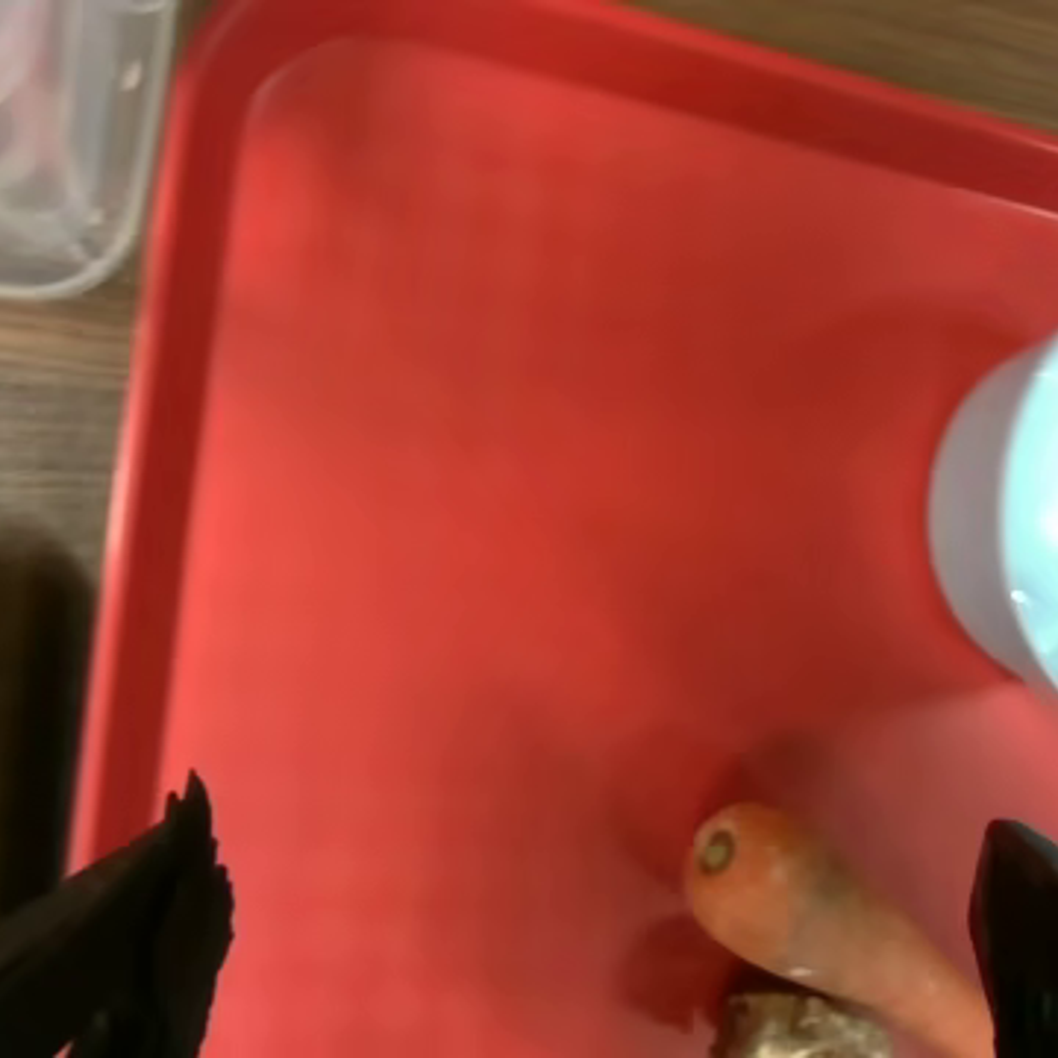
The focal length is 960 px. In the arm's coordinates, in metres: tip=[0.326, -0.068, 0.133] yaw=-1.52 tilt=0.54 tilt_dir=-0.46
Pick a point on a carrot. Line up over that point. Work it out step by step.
Carrot: pixel (780, 897)
Spot straight below the gripper: (430, 675)
Gap right in the image ≈ 0.079 m
Gap up in the image ≈ -0.051 m
Image right, in the arm's axes = (cos(yaw), sin(yaw)) = (cos(-1.52), sin(-1.52)) = (0.051, -0.999)
Image up, in the arm's axes = (-sin(yaw), cos(yaw)) = (0.999, 0.051)
Move = gap right × image right + gap up × image up = 0.079 × (0.051, -0.999) + (-0.051) × (0.999, 0.051) = (-0.047, -0.082) m
Target = tip + move = (0.326, -0.068) + (-0.047, -0.082) = (0.279, -0.150) m
Length of the move = √((-0.047)² + (-0.082)²) = 0.095 m
Lined up before the move (within 0.02 m)? 0.095 ≥ 0.02, so no
